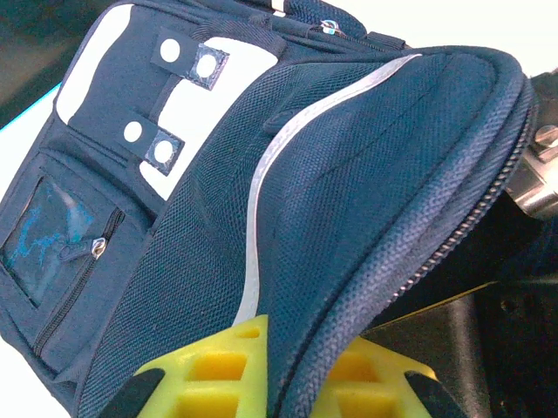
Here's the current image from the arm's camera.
the surface at (54, 21) or the surface at (193, 354) nearer camera = surface at (193, 354)
distance between the surface at (54, 21) and the surface at (12, 149) (cm) = 15.0
direct distance the surface at (193, 354)–the surface at (396, 364) (cm) = 4.0
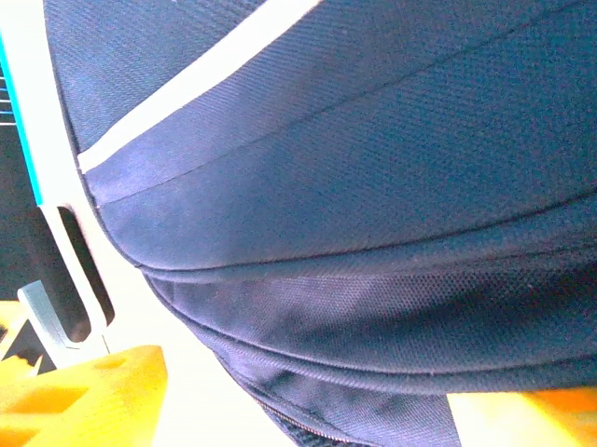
the surface at (88, 424) or the surface at (84, 240) nearer camera = surface at (88, 424)
distance between the surface at (76, 216) and the surface at (133, 323) (cm) = 16.4
direct distance the surface at (40, 386)–the surface at (43, 313) (cm) = 47.0
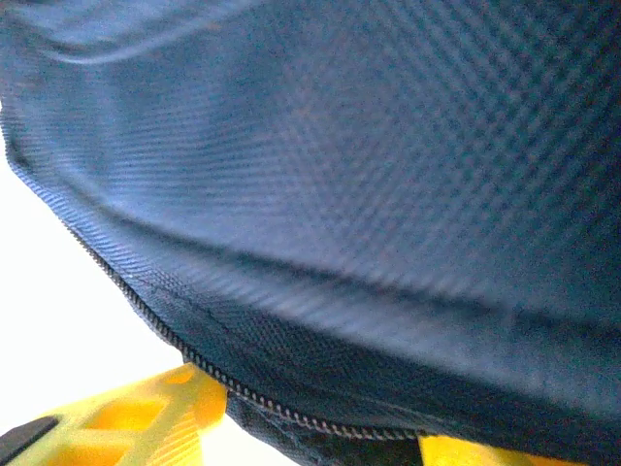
the surface at (41, 430) or the surface at (103, 283) nearer camera = surface at (41, 430)
distance between the surface at (77, 367) and the surface at (103, 283) (cm) = 4.9
direct distance the surface at (452, 445)–the surface at (41, 430) (cm) = 6.8
